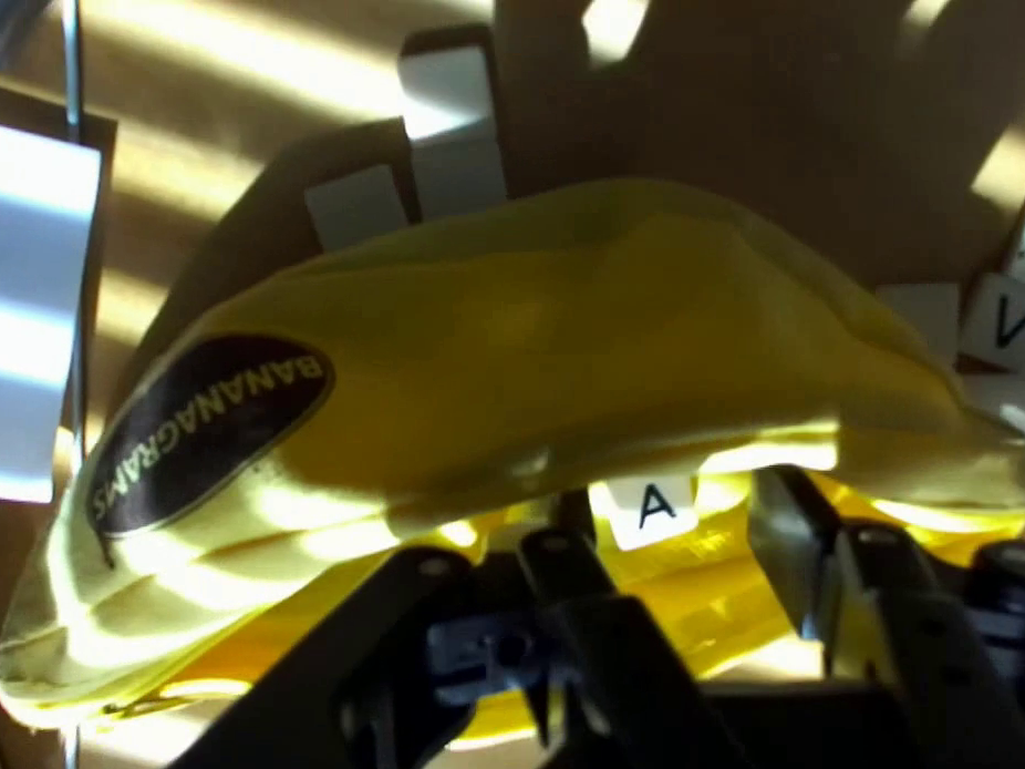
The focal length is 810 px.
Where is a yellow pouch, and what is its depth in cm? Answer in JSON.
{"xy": [582, 336], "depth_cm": 13.7}
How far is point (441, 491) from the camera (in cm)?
12.8
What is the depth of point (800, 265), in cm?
14.8
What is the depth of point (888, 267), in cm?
18.1
